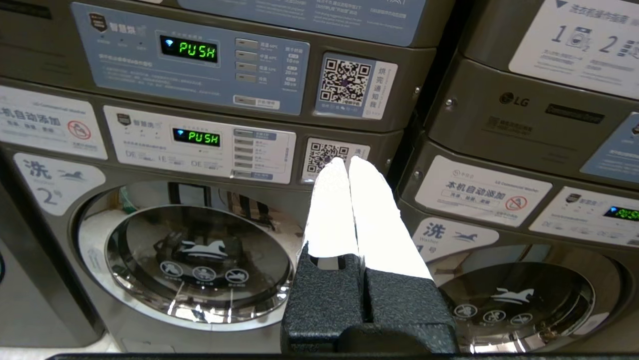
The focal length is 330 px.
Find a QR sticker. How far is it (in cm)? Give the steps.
Location: (347, 74)
Edge pixels: (322, 78), (367, 86)
Apparent size = √((367 − 322)² + (86 − 78)²) = 46 px
Physical size ≈ 6.3 cm
Depth = focal length × physical size ÷ apparent size = 330 × 6.3 ÷ 46 = 45.2 cm
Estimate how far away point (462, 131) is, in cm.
47.7
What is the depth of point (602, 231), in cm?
58.2
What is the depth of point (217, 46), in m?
0.404
